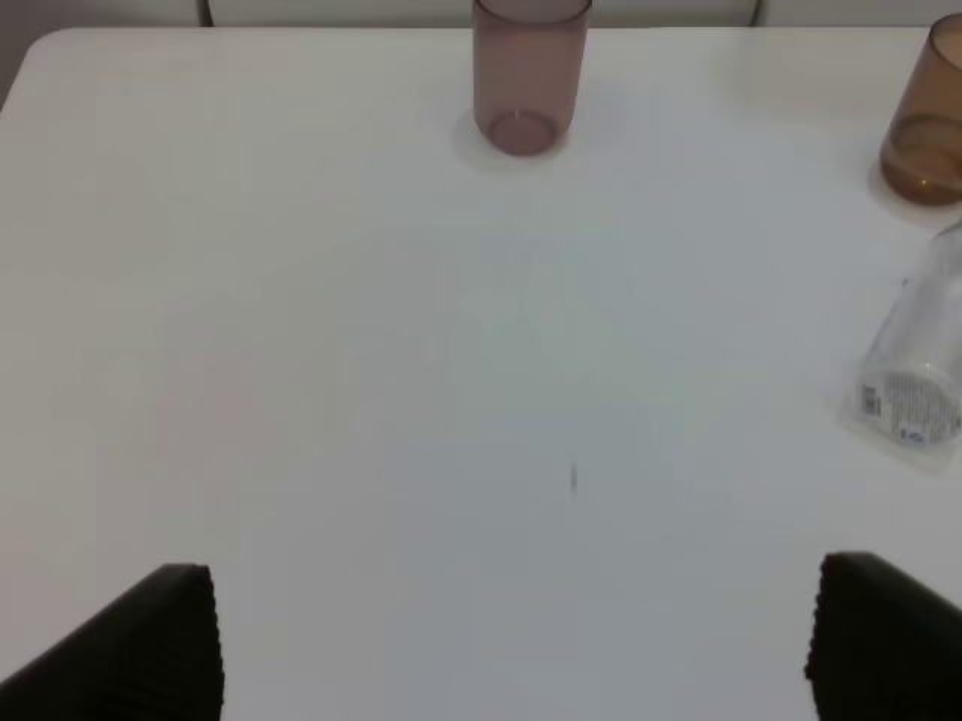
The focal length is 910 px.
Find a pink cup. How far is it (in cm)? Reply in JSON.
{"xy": [529, 68], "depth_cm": 49.0}
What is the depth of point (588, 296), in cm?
46.3
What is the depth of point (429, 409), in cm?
41.1
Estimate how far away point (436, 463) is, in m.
0.393
